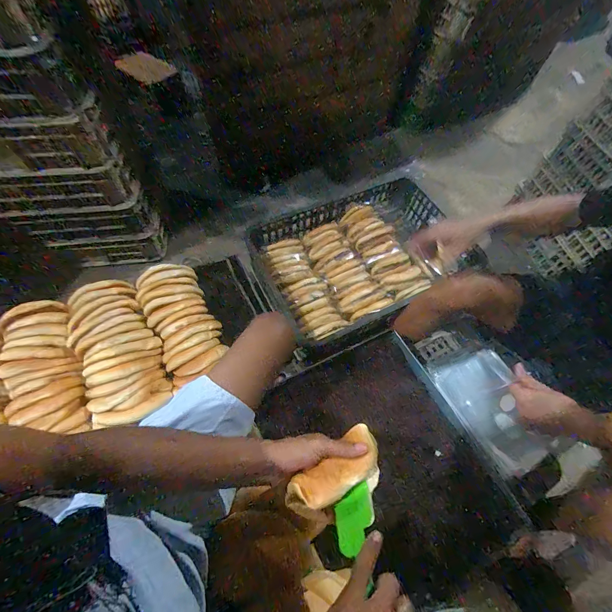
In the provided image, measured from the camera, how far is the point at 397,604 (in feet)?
1.08

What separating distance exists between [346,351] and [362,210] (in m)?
0.53

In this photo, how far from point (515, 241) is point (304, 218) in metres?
0.59

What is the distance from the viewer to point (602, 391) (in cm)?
64.9

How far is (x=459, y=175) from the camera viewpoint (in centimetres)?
162.3

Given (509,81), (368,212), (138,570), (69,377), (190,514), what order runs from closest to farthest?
(138,570), (190,514), (69,377), (368,212), (509,81)

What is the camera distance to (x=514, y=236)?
743mm

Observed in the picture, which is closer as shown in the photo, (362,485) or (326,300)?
(362,485)

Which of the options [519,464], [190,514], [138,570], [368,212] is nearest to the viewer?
[138,570]

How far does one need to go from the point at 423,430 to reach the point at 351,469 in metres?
0.35

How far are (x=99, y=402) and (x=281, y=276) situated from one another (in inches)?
21.64

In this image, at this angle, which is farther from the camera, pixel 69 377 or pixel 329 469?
pixel 69 377

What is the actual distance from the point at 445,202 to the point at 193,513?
1732 millimetres

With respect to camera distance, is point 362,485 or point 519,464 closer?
point 362,485

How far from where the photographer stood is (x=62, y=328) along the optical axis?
2.584 ft

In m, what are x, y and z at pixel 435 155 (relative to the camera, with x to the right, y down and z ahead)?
(0.650, -0.756, 1.579)

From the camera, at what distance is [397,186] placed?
1082mm

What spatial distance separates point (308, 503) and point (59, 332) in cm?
75.3

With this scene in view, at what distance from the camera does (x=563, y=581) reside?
2.079ft

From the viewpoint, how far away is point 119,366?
0.75m

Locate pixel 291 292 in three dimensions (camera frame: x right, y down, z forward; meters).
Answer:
(-0.042, -0.041, 0.924)

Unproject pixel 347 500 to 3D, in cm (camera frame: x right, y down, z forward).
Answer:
(5.5, 25.4, 40.9)

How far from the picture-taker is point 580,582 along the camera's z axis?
61.7 cm
